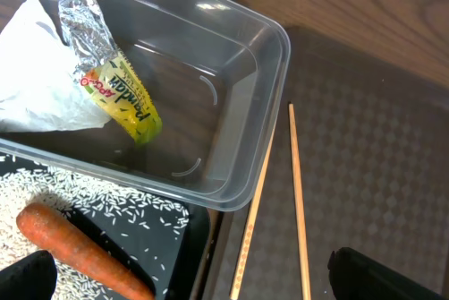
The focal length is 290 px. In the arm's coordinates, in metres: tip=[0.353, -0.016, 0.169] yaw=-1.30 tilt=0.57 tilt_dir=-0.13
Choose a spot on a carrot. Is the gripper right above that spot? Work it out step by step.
Carrot: pixel (55, 235)
Spot straight below the gripper: (145, 210)
Offset right in the picture ≈ -0.071 m
Offset up in the picture ≈ -0.016 m
Picture right, in the arm's axes = (cos(yaw), sin(yaw)) = (cos(-1.30), sin(-1.30)) = (0.267, -0.964)
Picture up, in the arm's axes = (-sin(yaw), cos(yaw)) = (0.964, 0.267)
Move = offset right × picture right + offset up × picture up = -0.071 × (0.267, -0.964) + (-0.016) × (0.964, 0.267) = (-0.034, 0.064) m
Goal = tip + move = (0.353, -0.016) + (-0.034, 0.064) = (0.319, 0.048) m
Length of the move = √((-0.034)² + 0.064²) = 0.072 m
Lined up (within 0.02 m)? 0.072 ≥ 0.02, so no
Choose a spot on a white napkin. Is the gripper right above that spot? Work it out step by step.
White napkin: pixel (7, 76)
Spot straight below the gripper: (145, 210)
Offset right in the picture ≈ -0.113 m
Offset up in the picture ≈ 0.109 m
Picture right, in the arm's axes = (cos(yaw), sin(yaw)) = (cos(-1.30), sin(-1.30)) = (0.267, -0.964)
Picture up, in the arm's axes = (-sin(yaw), cos(yaw)) = (0.964, 0.267)
Move = offset right × picture right + offset up × picture up = -0.113 × (0.267, -0.964) + 0.109 × (0.964, 0.267) = (0.075, 0.138) m
Goal = tip + move = (0.353, -0.016) + (0.075, 0.138) = (0.428, 0.122) m
Length of the move = √(0.075² + 0.138²) = 0.157 m
Lined up (within 0.02 m)? 0.157 ≥ 0.02, so no
